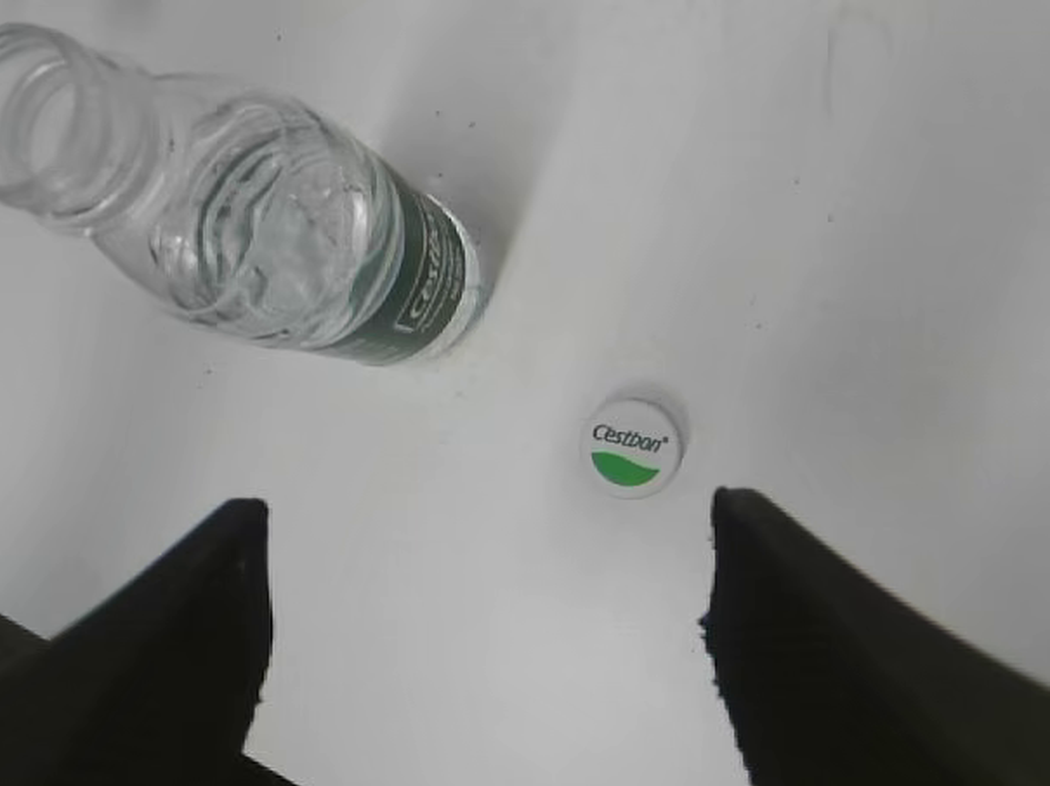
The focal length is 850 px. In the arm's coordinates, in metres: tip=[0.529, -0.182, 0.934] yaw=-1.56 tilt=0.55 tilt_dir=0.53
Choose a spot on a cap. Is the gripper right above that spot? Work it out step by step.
Cap: at (634, 450)
Where the gripper would land: (622, 484)
Offset right in the picture: about 0.003 m
Offset up in the picture: about 0.011 m
Picture right, in the arm's axes = (cos(yaw), sin(yaw)) = (cos(-1.56), sin(-1.56)) = (0.011, -1.000)
Picture up, in the arm's axes = (-sin(yaw), cos(yaw)) = (1.000, 0.011)
Move = offset right * picture right + offset up * picture up = 0.003 * (0.011, -1.000) + 0.011 * (1.000, 0.011) = (0.011, -0.003) m
Target = tip + move = (0.529, -0.182) + (0.011, -0.003) = (0.540, -0.185) m
Length of the move = sqrt(0.011^2 + (-0.003)^2) = 0.011 m
Lined up (within 0.02 m)? 0.011 < 0.02, so yes
